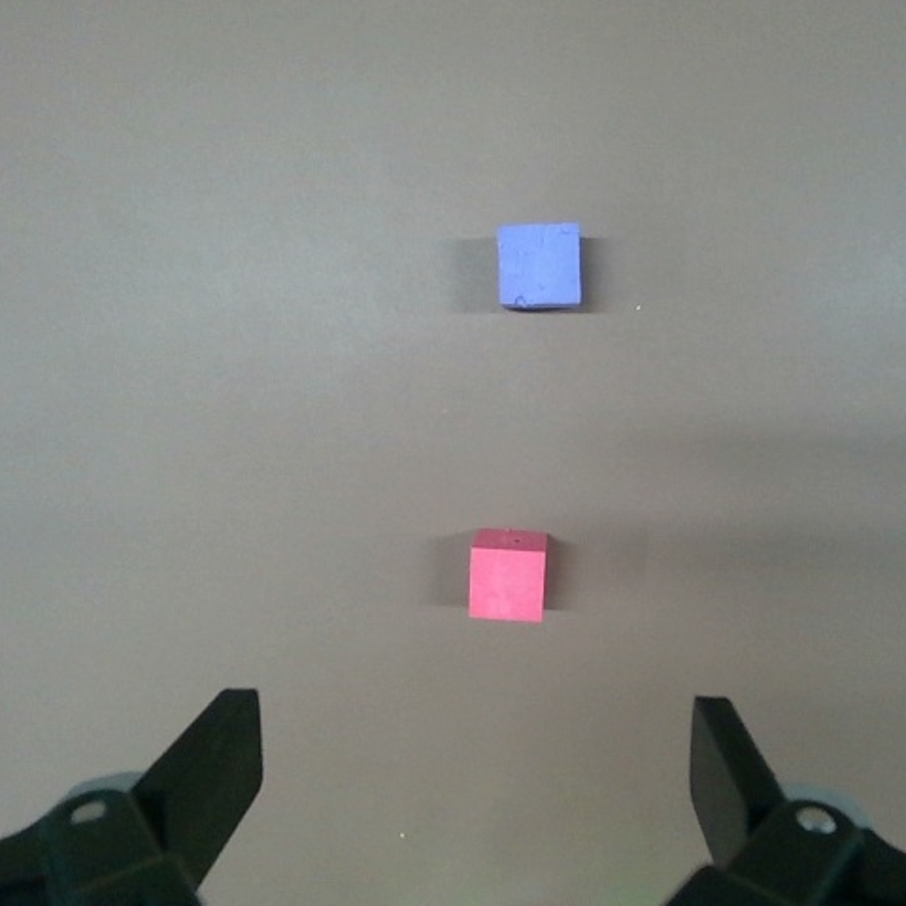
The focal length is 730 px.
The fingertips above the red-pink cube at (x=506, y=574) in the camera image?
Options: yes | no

no

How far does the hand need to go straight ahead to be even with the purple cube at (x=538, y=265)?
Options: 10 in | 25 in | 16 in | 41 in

16 in

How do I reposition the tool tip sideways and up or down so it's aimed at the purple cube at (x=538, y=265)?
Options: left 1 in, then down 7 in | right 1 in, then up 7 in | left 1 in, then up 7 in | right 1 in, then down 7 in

right 1 in, then up 7 in

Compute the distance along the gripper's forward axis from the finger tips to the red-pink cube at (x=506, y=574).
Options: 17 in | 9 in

17 in

